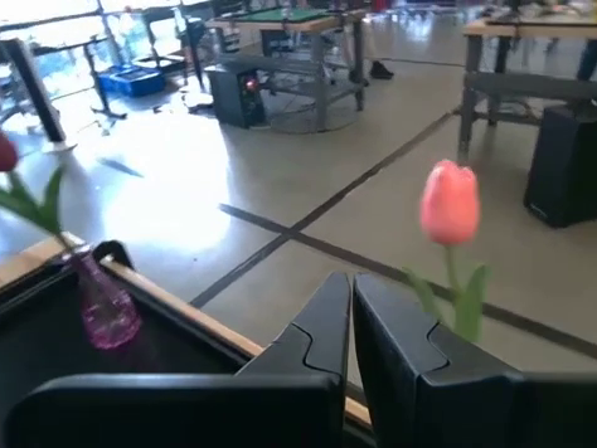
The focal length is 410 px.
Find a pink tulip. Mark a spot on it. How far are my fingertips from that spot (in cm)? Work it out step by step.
Where the fingertips would meet: pixel (358, 292), depth ≈ 10.9 cm
Pink tulip: pixel (449, 208), depth ≈ 22.5 cm
Ahead = object depth - fingertip depth = 22.5 - 10.9 = 11.6 cm
Right of the fingertips ≈ 6.1 cm
Down from the fingertips ≈ -2.6 cm
Total distance = √(ahead² + right² + down²) = √(11.6² + 6.1² + (-2.6)²) = 13.4 cm
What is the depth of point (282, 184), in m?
2.691
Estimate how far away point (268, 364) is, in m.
0.060
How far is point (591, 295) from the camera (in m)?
1.657
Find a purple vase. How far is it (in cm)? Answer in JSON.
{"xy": [112, 321], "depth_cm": 55.0}
